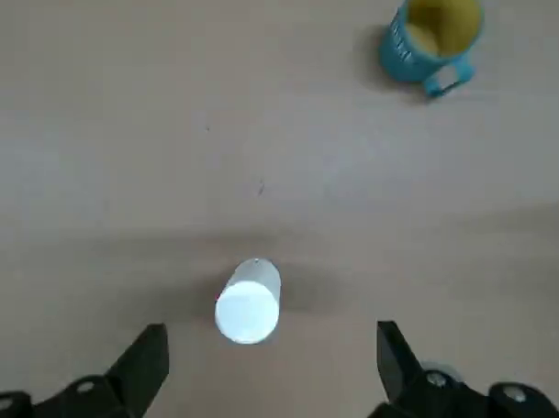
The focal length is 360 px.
how much distance between gripper fingers and the teal mug at column 433, row 29
Roughly is fine.

40 cm

